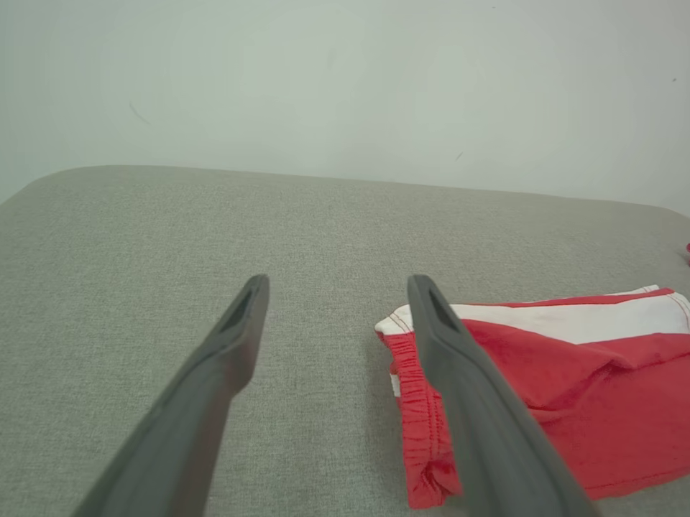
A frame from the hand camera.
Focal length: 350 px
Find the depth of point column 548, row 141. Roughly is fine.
approx. 671 mm
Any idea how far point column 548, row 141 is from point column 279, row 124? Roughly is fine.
approx. 512 mm
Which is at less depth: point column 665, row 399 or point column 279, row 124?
point column 665, row 399
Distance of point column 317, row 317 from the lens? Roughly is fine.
approx. 267 mm
